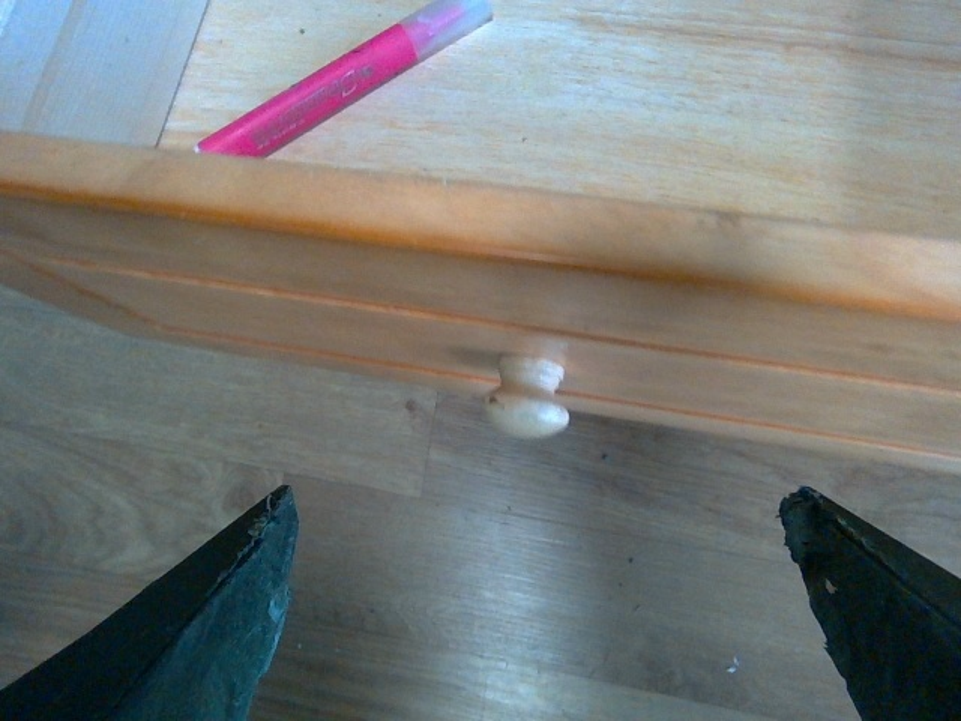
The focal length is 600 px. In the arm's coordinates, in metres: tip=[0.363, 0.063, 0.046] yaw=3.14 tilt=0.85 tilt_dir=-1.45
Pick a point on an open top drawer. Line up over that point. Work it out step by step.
Open top drawer: pixel (481, 271)
Spot straight below the gripper: (554, 552)
Error right in the picture ≈ -0.008 m
Error up in the picture ≈ 0.042 m
Picture right, in the arm's axes = (cos(yaw), sin(yaw)) = (cos(3.14), sin(3.14)) = (-1.000, 0.002)
Picture up, in the arm's axes = (-sin(yaw), cos(yaw)) = (-0.002, -1.000)
Move = error right · picture right + error up · picture up = -0.008 · (-1.000, 0.002) + 0.042 · (-0.002, -1.000) = (0.008, -0.042) m
Target = tip + move = (0.363, 0.063) + (0.008, -0.042) = (0.371, 0.021) m
Length of the move = √(0.008² + (-0.042)²) = 0.043 m
Lined up before moving (within 0.02 m)? 0.043 ≥ 0.02, so no
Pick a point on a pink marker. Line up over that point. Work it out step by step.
Pink marker: pixel (338, 84)
Spot straight below the gripper: (554, 552)
Error right in the picture ≈ -0.076 m
Error up in the picture ≈ 0.168 m
Picture right, in the arm's axes = (cos(yaw), sin(yaw)) = (cos(3.14), sin(3.14)) = (-1.000, 0.002)
Picture up, in the arm's axes = (-sin(yaw), cos(yaw)) = (-0.002, -1.000)
Move = error right · picture right + error up · picture up = -0.076 · (-1.000, 0.002) + 0.168 · (-0.002, -1.000) = (0.076, -0.168) m
Target = tip + move = (0.363, 0.063) + (0.076, -0.168) = (0.439, -0.105) m
Length of the move = √(0.076² + (-0.168)²) = 0.184 m
Lined up before moving (within 0.02 m)? 0.184 ≥ 0.02, so no
